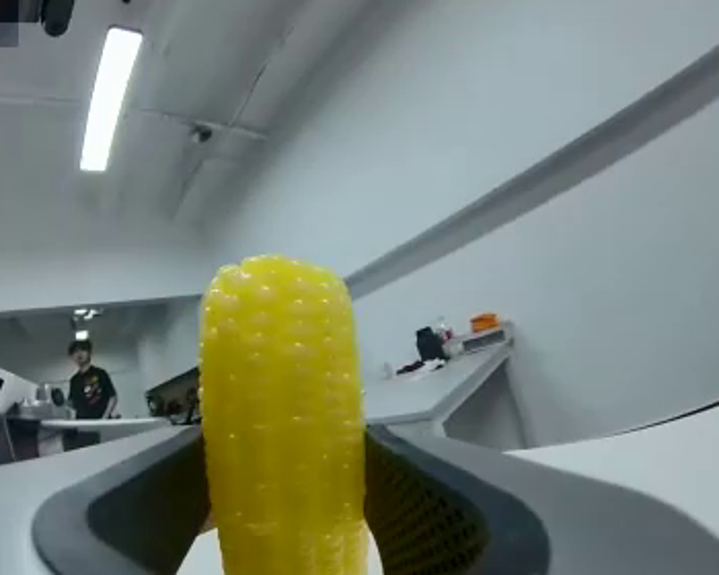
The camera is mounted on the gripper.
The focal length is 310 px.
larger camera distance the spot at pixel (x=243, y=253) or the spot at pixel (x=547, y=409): the spot at pixel (x=243, y=253)
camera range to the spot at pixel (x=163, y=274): 3.1 m
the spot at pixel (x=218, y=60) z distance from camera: 1.9 m
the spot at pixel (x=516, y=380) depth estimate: 1.7 m
